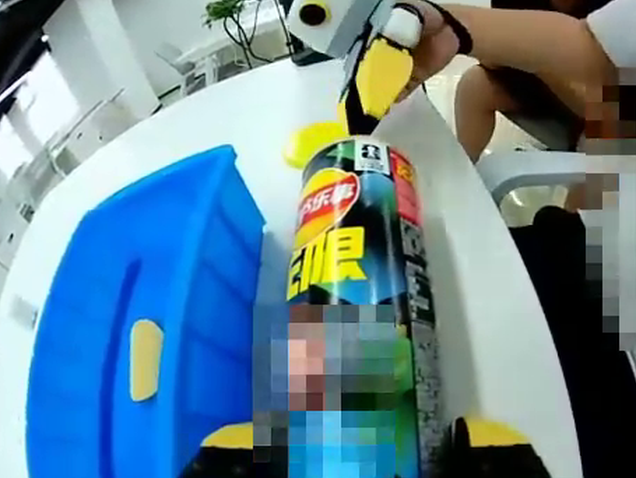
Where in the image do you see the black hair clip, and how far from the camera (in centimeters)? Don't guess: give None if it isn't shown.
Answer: None
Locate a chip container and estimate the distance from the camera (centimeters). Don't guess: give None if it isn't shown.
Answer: (359, 361), 7.6cm
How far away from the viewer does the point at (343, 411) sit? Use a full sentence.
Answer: The camera is separated from the point at (343, 411) by 6.8cm.
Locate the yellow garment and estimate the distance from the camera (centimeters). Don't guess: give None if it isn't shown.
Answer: None
